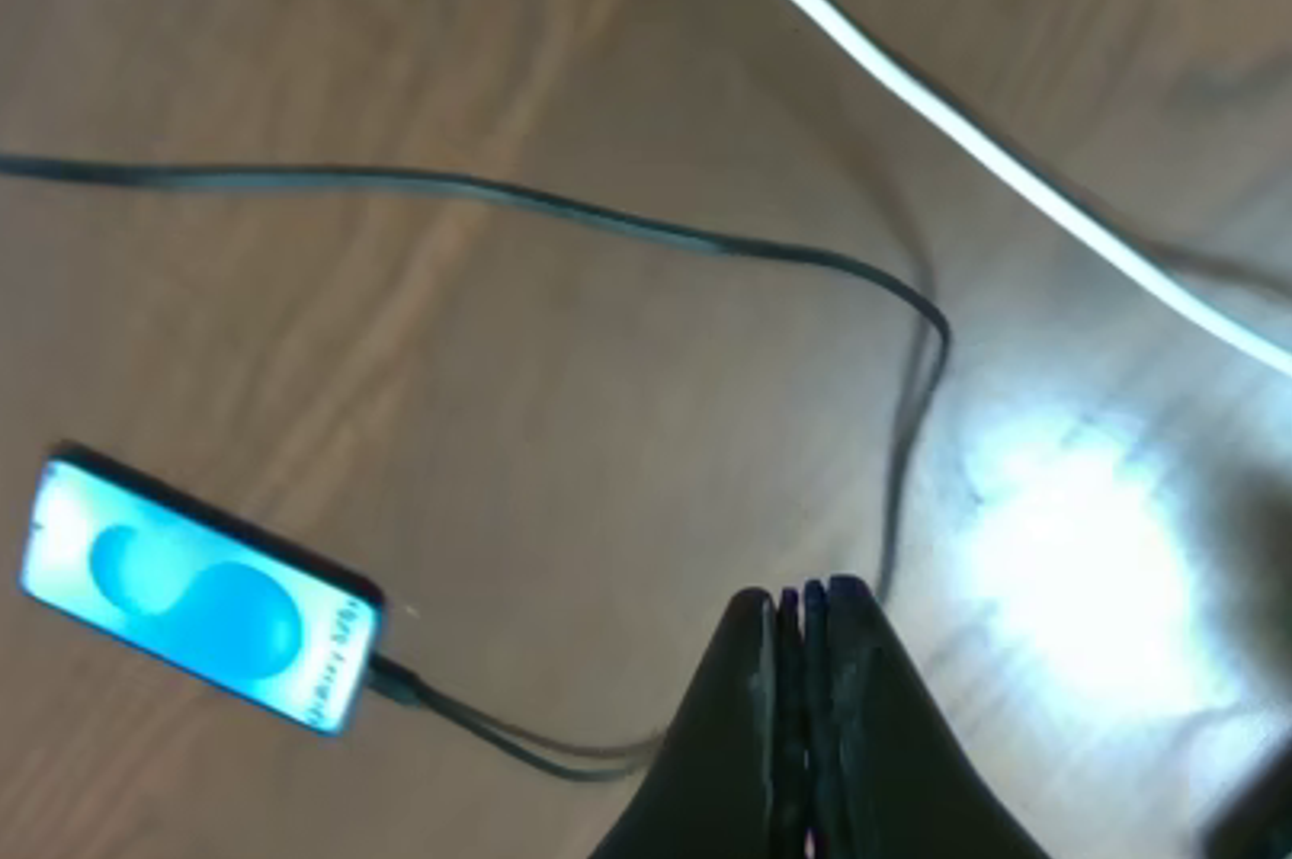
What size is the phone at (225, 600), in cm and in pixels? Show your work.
Real size ~ 15.9 cm
Edge pixels: (32, 510), (363, 665)
Size in pixels = sqrt((363 - 32)**2 + (665 - 510)**2) = 365 px
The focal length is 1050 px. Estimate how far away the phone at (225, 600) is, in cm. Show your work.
Distance = focal length * real size / size in pixels = 1050 * 15.9 / 365 = 45.7 cm
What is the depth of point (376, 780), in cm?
46.3
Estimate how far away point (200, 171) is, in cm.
41.1
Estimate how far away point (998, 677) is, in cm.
41.5
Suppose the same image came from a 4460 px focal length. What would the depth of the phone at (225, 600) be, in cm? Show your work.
Distance = focal length * real size / size in pixels = 4460 * 15.9 / 365 = 194.3 cm
